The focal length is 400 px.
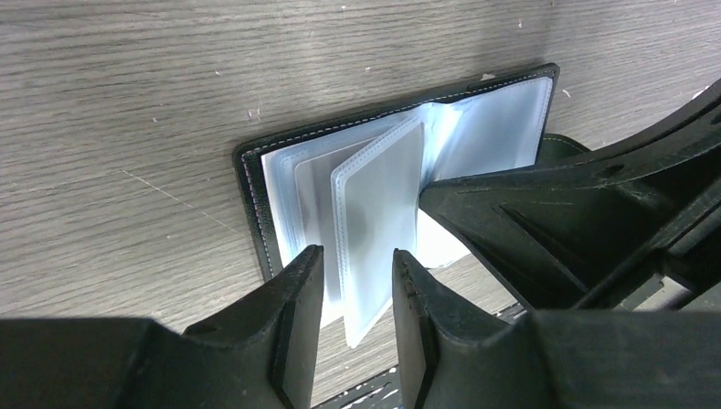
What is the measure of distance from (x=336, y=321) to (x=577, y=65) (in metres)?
0.19

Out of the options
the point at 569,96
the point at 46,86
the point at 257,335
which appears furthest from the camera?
the point at 569,96

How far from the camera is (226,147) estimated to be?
0.14m

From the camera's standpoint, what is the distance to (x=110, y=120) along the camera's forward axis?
0.11 m

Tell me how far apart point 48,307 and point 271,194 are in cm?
8.3

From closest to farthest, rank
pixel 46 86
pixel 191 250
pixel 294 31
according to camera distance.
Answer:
pixel 46 86, pixel 294 31, pixel 191 250

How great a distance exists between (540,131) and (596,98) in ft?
0.18

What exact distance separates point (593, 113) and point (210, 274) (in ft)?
0.76

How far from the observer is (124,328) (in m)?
0.03

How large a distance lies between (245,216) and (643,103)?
0.27 metres

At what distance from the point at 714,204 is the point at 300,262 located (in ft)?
0.41

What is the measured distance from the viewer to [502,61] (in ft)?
0.58

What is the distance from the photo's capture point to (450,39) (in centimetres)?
15.8

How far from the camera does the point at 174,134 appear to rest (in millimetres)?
125

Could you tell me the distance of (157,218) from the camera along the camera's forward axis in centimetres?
13.5

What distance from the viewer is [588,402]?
1.15 inches

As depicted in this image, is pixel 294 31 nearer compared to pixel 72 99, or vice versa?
pixel 72 99

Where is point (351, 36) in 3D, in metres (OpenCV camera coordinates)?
(-0.003, -0.058, 0.137)

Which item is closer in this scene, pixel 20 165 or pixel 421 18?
pixel 20 165

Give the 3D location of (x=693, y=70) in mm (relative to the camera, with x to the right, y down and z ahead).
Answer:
(231, -92, 270)

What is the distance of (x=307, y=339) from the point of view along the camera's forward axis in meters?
0.10

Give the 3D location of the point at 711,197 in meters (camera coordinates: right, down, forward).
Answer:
(0.102, -0.002, 0.113)
